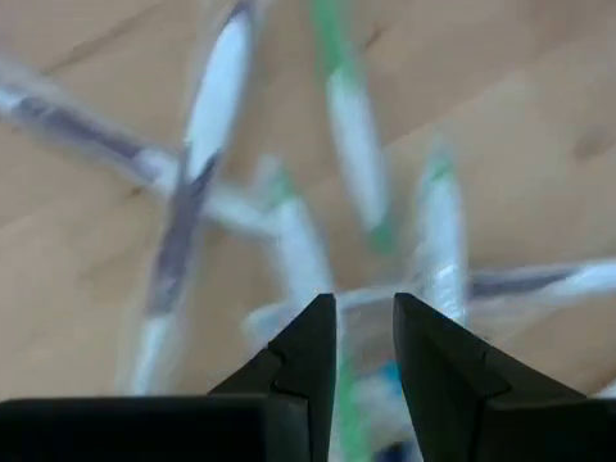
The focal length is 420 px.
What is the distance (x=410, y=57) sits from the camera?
162mm

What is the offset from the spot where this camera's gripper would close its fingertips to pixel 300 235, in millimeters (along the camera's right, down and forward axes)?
(-17, -18, 53)

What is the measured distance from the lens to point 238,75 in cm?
14.9

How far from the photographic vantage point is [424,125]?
0.16 m

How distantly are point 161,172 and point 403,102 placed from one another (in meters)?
0.10

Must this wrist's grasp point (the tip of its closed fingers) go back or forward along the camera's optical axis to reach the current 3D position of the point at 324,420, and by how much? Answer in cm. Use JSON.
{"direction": "back", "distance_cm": 3.3}

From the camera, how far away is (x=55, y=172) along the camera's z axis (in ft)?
0.54

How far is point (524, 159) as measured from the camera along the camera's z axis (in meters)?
0.16

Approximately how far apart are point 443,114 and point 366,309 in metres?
0.08

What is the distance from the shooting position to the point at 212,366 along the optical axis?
0.16m

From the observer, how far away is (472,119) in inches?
6.36

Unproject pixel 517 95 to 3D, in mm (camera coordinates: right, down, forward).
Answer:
(83, -54, 161)

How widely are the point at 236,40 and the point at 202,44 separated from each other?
22mm

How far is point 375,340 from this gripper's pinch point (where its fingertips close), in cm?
6.0

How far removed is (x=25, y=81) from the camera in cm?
16.4

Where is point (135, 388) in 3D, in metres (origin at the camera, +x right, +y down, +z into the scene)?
(-0.068, 0.062, 0.165)

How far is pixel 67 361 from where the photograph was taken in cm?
16.5

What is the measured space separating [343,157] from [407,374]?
9.4 centimetres

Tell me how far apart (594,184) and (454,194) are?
5.7 centimetres

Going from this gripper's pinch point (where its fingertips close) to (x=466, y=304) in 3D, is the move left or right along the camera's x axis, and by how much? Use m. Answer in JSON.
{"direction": "right", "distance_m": 0.049}

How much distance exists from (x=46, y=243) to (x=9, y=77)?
65 mm

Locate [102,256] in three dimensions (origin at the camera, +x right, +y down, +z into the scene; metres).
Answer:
(-0.080, 0.010, 0.164)
